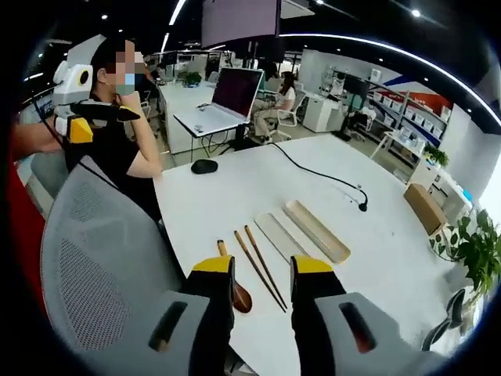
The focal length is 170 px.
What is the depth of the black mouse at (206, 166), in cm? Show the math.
Real size ≈ 9.9 cm
Edges: (191, 166), (218, 166)
Size in the image = 218 - 191 = 27 px
Distance from the camera = focal length × real size / size in the image = 170 × 9.9 / 27 = 62.3 cm
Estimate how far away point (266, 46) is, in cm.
152.1
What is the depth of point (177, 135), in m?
2.024
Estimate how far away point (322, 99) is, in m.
3.446
